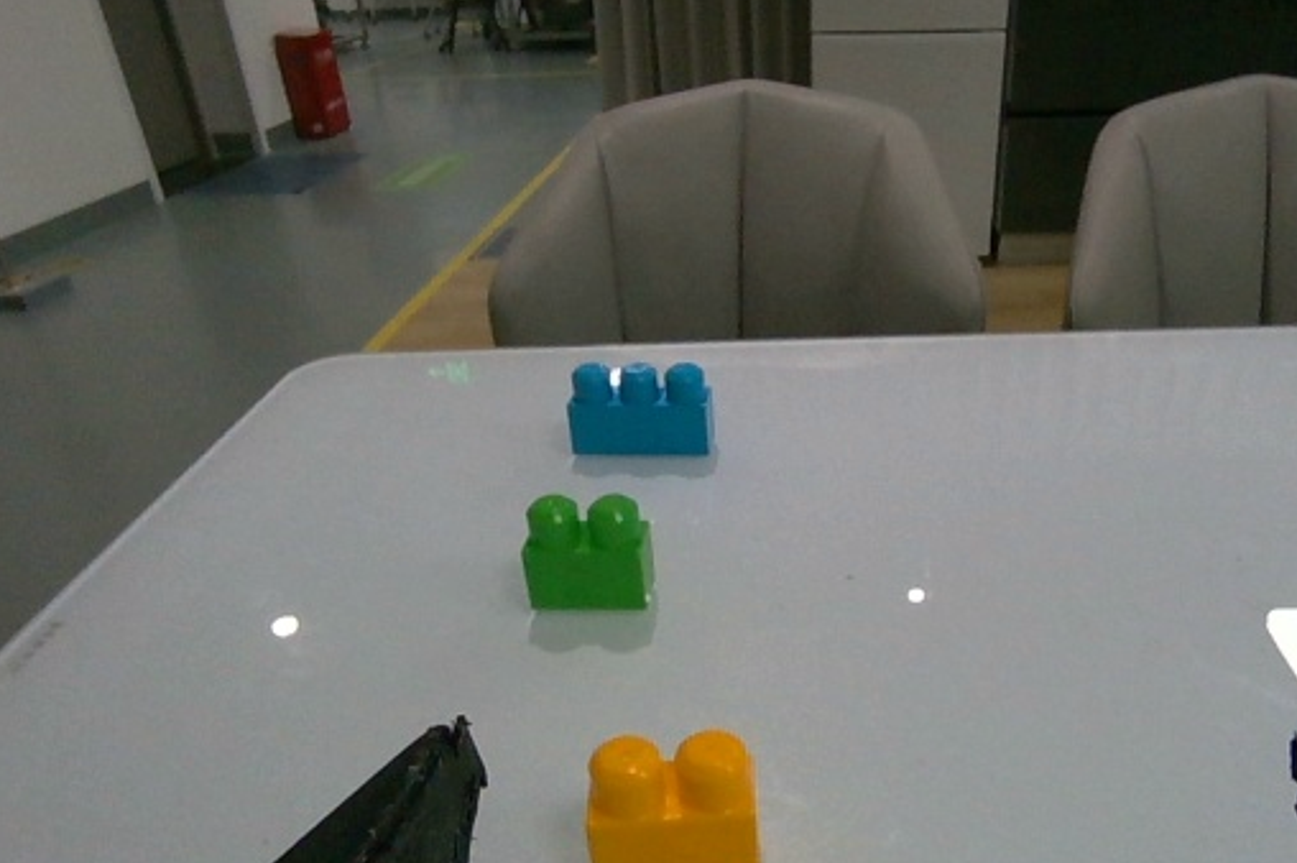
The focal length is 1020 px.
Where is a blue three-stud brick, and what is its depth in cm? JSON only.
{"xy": [631, 417], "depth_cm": 69.6}
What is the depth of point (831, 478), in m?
0.677
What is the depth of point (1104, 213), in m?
0.950
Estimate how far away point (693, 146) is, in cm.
95.7
